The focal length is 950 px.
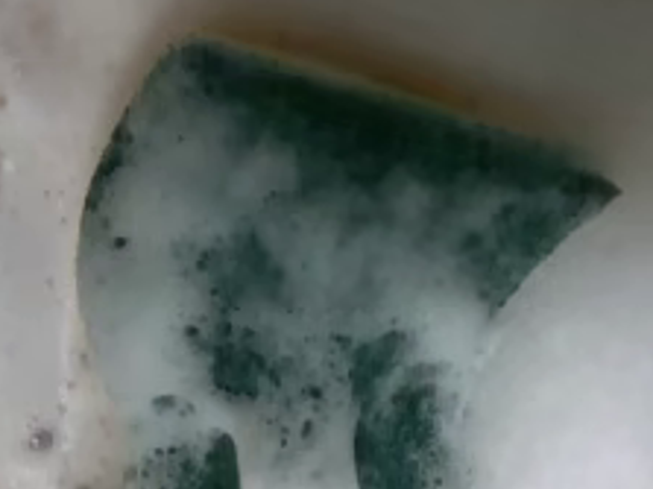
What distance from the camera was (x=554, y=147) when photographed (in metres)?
0.170

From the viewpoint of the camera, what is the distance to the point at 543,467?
18.7 cm

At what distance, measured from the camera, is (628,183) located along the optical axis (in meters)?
0.174

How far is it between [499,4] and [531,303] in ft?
0.178

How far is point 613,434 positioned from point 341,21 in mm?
95

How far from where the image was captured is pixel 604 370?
18.3cm

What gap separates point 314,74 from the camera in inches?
6.33

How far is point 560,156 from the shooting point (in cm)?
17.0

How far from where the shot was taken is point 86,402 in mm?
180

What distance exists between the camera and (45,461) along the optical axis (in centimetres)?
18.3

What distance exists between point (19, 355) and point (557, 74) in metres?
0.111

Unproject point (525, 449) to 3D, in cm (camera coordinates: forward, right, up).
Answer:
(18.6, 3.9, -4.0)

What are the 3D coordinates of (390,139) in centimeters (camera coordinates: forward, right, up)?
(15.6, 1.0, 1.7)

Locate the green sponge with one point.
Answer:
[332, 420]
